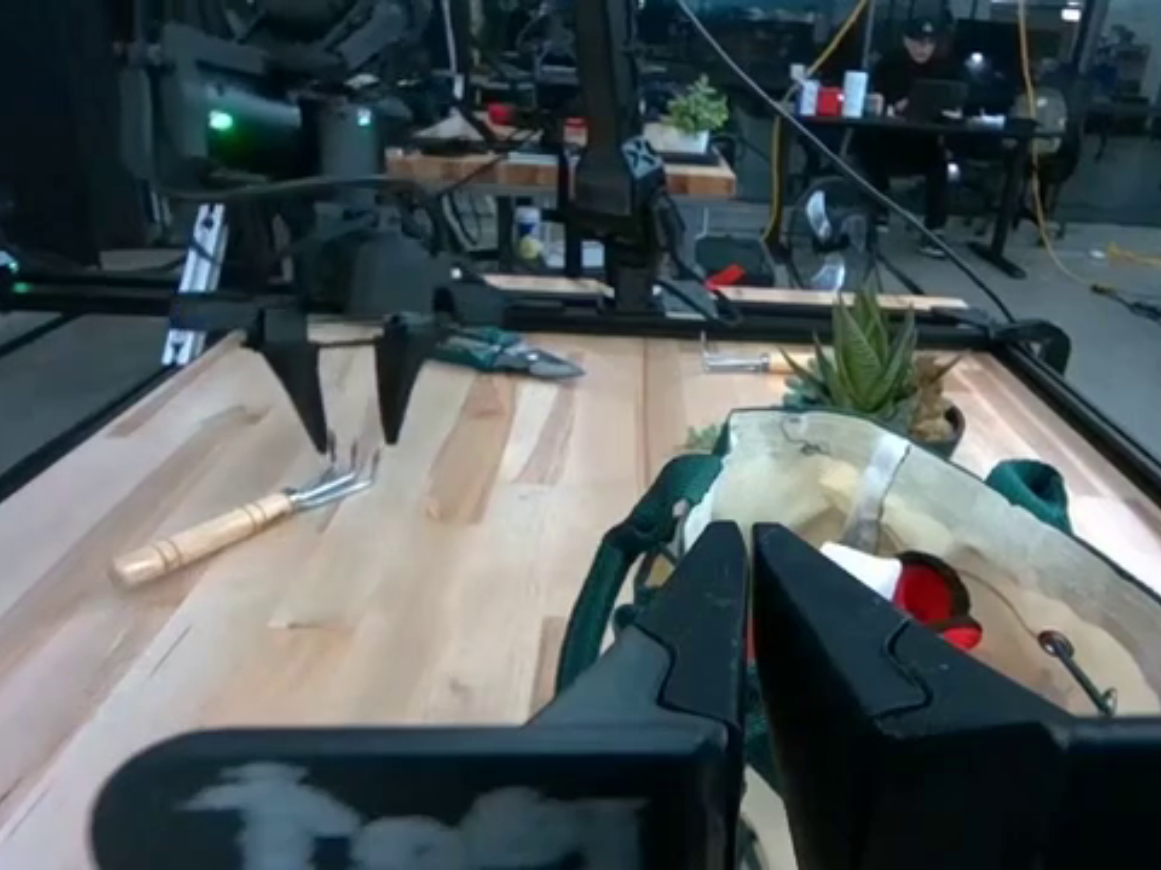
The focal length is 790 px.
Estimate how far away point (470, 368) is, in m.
0.673
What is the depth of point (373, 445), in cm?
53.9
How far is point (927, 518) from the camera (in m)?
0.266
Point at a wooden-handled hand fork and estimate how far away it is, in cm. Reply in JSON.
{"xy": [141, 566], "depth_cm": 39.5}
